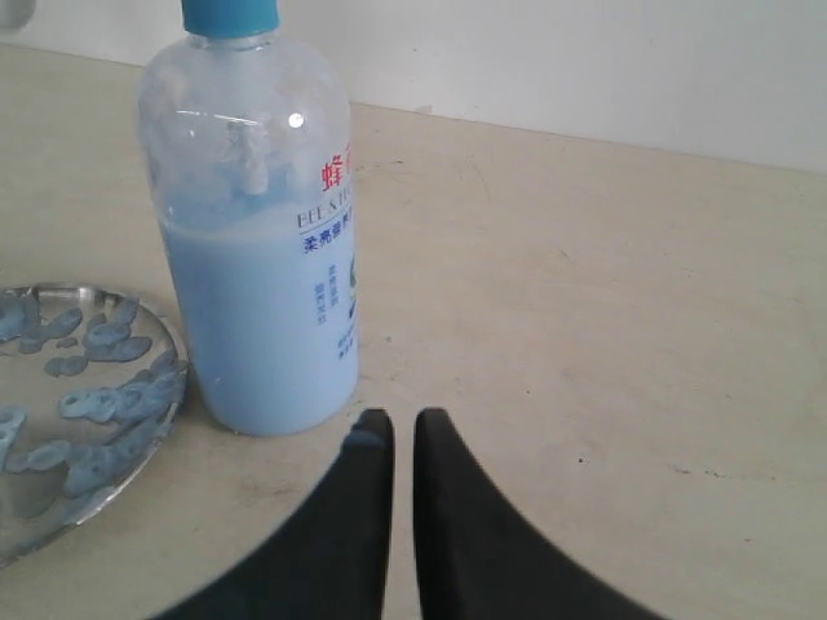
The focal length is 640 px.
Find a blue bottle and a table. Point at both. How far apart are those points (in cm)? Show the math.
Blue bottle: at (259, 284), depth: about 26.3 cm
Table: at (620, 284), depth: about 42.0 cm
Difference in the image plane: about 20.1 cm
Depth difference = 42.0 - 26.3 = 15.7 cm
Distance = sqrt(difference in the image plane^2 + depth difference^2) = sqrt(20.1^2 + 15.7^2) = 25.5 cm
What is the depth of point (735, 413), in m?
0.331
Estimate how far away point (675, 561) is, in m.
0.266
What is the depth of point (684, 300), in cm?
40.8
